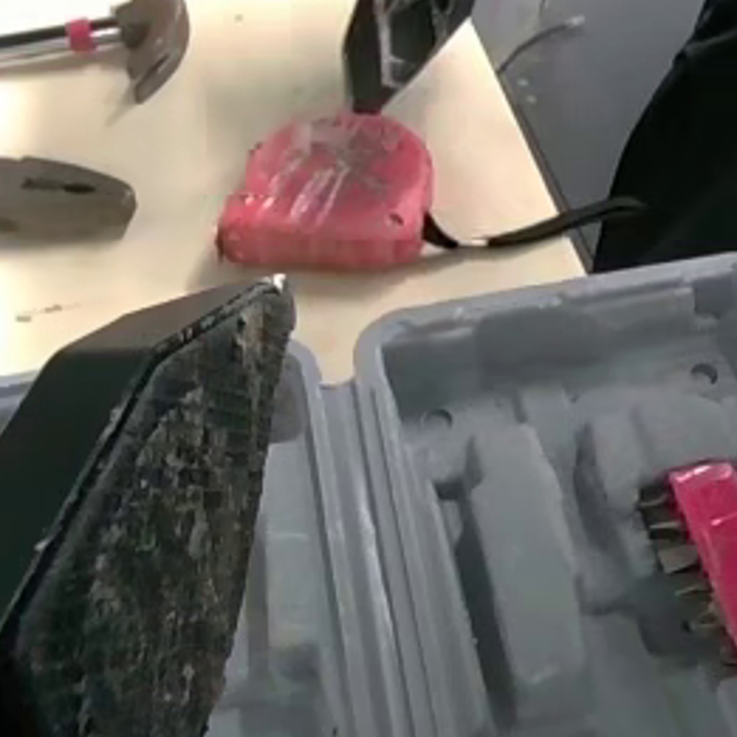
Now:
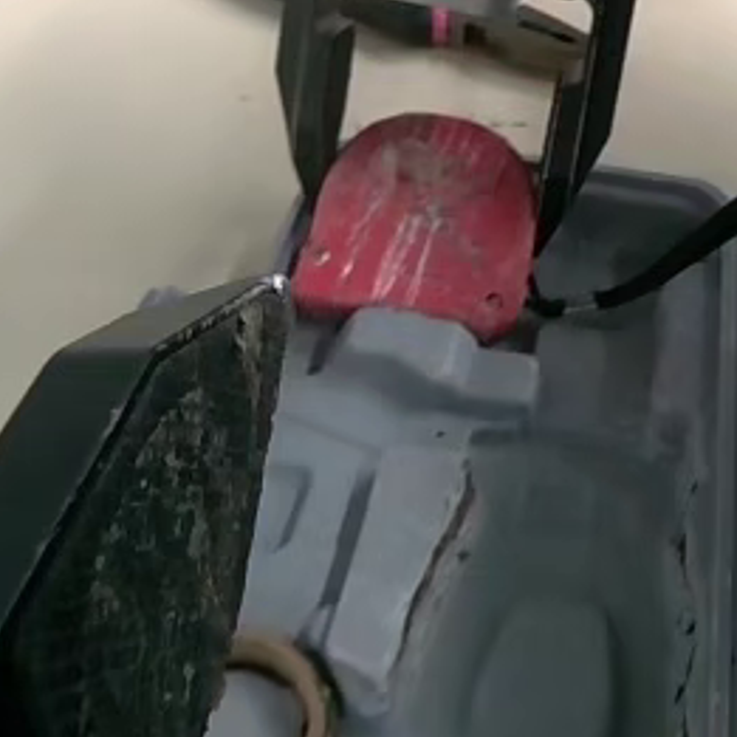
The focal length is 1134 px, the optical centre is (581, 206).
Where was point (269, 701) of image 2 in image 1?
out of view
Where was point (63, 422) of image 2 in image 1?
on the gripper
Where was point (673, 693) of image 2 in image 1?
out of view
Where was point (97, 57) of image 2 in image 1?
out of view
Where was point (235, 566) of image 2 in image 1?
on the gripper
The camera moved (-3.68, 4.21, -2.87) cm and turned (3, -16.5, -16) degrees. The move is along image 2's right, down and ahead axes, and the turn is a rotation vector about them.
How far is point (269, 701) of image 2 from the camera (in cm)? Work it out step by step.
In image 1: out of view, so can't triangulate
Estimated depth ≈ 19.4 cm
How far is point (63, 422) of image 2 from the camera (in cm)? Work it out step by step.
In image 1: it moves with the camera, so can't triangulate
Estimated depth ≈ 6.8 cm
